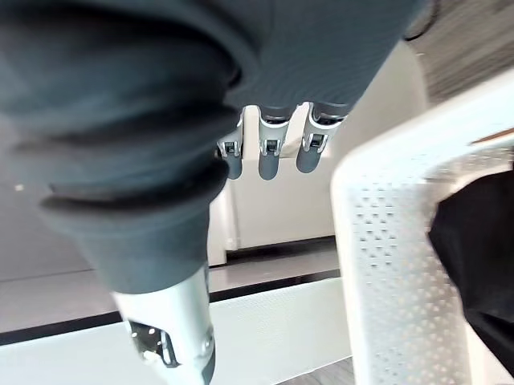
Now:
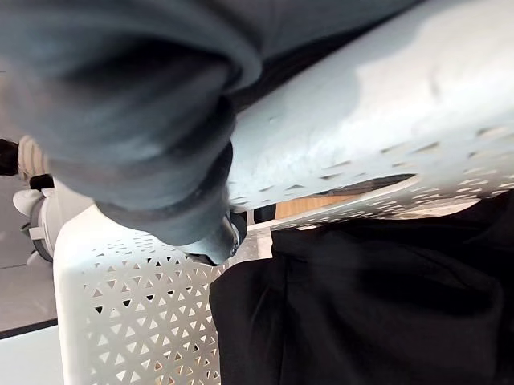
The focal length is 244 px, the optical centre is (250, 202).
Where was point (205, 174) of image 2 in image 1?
on the gripper
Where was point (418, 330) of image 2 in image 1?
out of view
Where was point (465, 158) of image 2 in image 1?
out of view
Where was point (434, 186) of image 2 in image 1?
out of view
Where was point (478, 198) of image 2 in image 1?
out of view
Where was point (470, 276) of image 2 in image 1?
out of view
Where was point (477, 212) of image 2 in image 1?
out of view
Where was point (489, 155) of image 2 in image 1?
out of view
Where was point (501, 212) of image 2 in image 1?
out of view
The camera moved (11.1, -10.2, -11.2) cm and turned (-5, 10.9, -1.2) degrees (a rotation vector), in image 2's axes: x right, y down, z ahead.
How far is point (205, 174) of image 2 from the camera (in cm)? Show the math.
In image 1: it moves with the camera, so can't triangulate
Depth by eye ≈ 6.1 cm
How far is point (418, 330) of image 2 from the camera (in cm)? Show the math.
In image 1: out of view, so can't triangulate
Depth by eye ≈ 13.8 cm
